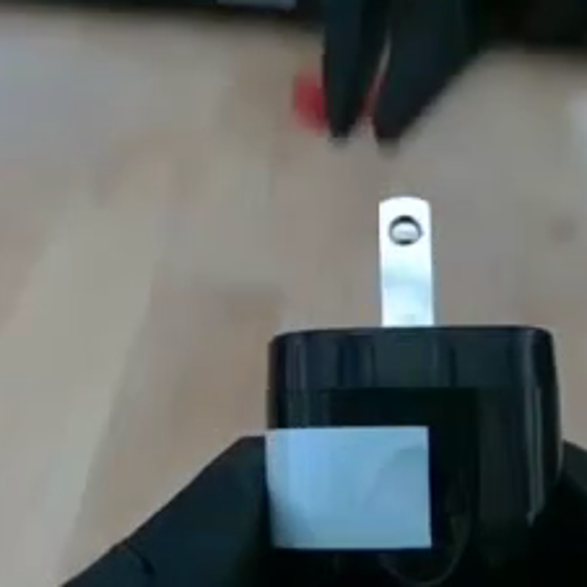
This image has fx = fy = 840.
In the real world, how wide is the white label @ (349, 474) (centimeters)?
1.7
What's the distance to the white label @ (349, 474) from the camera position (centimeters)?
8.5
